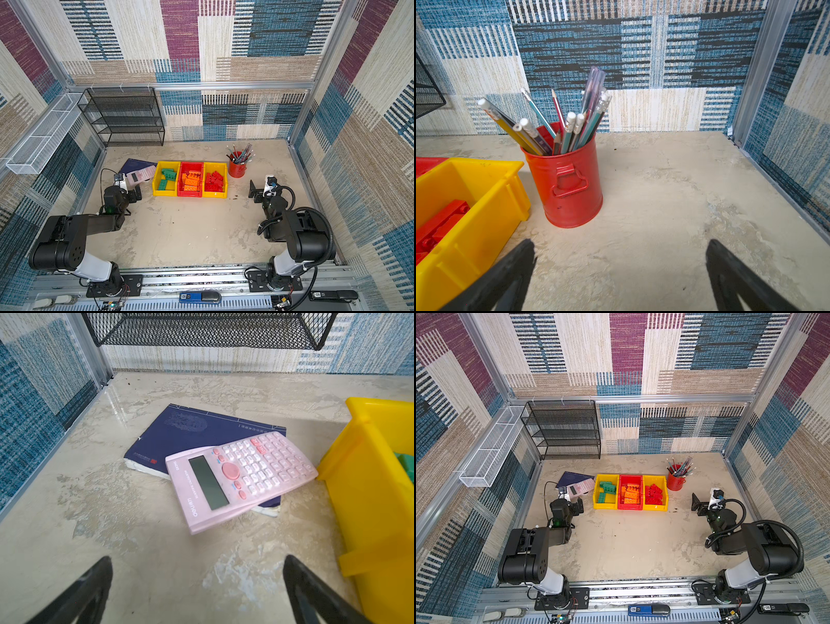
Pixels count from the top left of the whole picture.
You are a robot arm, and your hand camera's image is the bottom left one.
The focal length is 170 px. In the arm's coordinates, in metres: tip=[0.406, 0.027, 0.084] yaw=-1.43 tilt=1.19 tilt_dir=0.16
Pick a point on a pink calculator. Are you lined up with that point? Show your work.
Pink calculator: pixel (238, 477)
Going straight down, the gripper lands at: (199, 586)
Gap right in the picture ≈ 0.042 m
Gap up in the picture ≈ 0.084 m
Picture right, in the arm's axes = (cos(yaw), sin(yaw)) = (cos(-1.43), sin(-1.43)) = (0.140, -0.990)
Picture up, in the arm's axes = (-sin(yaw), cos(yaw)) = (0.990, 0.140)
Move = gap right · picture right + gap up · picture up = 0.042 · (0.140, -0.990) + 0.084 · (0.990, 0.140) = (0.089, -0.030) m
Goal = tip + move = (0.406, 0.027) + (0.089, -0.030) = (0.495, -0.003) m
Distance to move = √(0.089² + (-0.030)²) = 0.094 m
Lined up (within 0.02 m)? 0.094 ≥ 0.02, so no
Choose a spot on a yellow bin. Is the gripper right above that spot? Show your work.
Yellow bin: pixel (377, 488)
Going straight down, the gripper lands at: (199, 586)
Gap right in the picture ≈ 0.132 m
Gap up in the picture ≈ 0.045 m
Picture right, in the arm's axes = (cos(yaw), sin(yaw)) = (cos(-1.43), sin(-1.43)) = (0.140, -0.990)
Picture up, in the arm's axes = (-sin(yaw), cos(yaw)) = (0.990, 0.140)
Move = gap right · picture right + gap up · picture up = 0.132 · (0.140, -0.990) + 0.045 · (0.990, 0.140) = (0.063, -0.124) m
Goal = tip + move = (0.406, 0.027) + (0.063, -0.124) = (0.469, -0.097) m
Distance to move = √(0.063² + (-0.124)²) = 0.139 m
Lined up (within 0.02 m)? 0.139 ≥ 0.02, so no
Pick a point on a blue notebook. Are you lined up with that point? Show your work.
Blue notebook: pixel (189, 431)
Going straight down, the gripper lands at: (199, 586)
Gap right in the picture ≈ -0.011 m
Gap up in the picture ≈ 0.172 m
Picture right, in the arm's axes = (cos(yaw), sin(yaw)) = (cos(-1.43), sin(-1.43)) = (0.140, -0.990)
Picture up, in the arm's axes = (-sin(yaw), cos(yaw)) = (0.990, 0.140)
Move = gap right · picture right + gap up · picture up = -0.011 · (0.140, -0.990) + 0.172 · (0.990, 0.140) = (0.169, 0.035) m
Goal = tip + move = (0.406, 0.027) + (0.169, 0.035) = (0.575, 0.062) m
Distance to move = √(0.169² + 0.035²) = 0.173 m
Lined up (within 0.02 m)? 0.173 ≥ 0.02, so no
